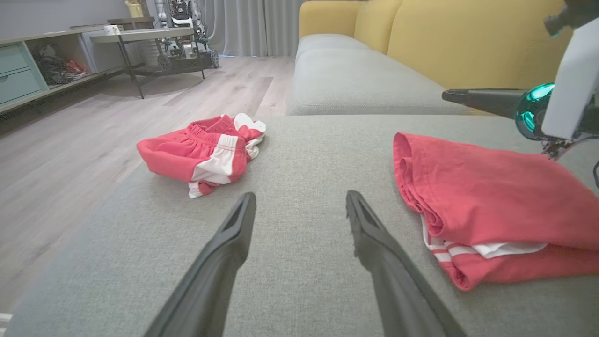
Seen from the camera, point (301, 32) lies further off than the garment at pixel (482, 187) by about 234.4cm.
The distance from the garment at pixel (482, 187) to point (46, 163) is 164.1cm.
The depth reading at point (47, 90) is 148.7cm.
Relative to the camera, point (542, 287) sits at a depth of 19.1cm.
